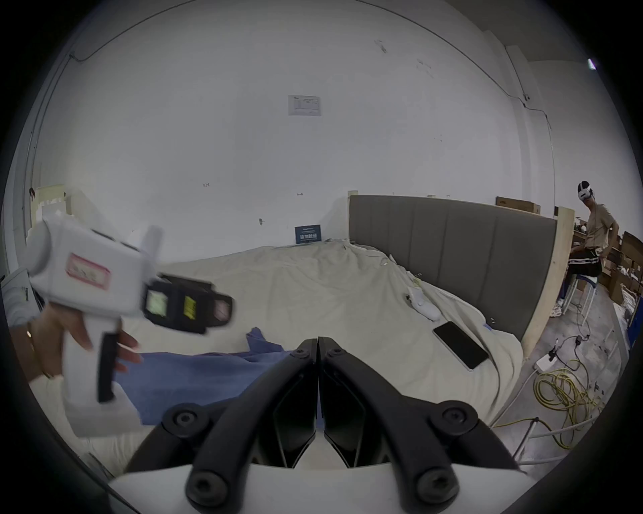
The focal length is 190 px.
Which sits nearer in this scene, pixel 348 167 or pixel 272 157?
pixel 272 157

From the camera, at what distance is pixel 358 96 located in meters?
1.072

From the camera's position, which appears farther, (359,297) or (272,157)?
(272,157)

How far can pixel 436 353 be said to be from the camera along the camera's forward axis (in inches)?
13.07

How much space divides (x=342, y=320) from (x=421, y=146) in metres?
1.634

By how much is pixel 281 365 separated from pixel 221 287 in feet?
2.319

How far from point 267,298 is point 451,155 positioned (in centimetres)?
206.5

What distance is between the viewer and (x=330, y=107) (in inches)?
41.80

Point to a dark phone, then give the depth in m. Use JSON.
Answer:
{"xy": [460, 344], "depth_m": 0.333}

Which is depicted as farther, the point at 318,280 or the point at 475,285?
the point at 318,280

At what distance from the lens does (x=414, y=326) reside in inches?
16.79

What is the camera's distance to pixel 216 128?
35.99 inches

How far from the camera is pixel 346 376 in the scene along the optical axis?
67 mm

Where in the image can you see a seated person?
(592,230)

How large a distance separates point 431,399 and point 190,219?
4.643 ft

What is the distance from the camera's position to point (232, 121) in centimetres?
92.9

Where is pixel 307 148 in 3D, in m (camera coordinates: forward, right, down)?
(1.123, -0.092, -0.724)

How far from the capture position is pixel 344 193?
1.287 metres

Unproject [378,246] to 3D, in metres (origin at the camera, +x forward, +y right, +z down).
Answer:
(0.894, 0.276, -0.054)
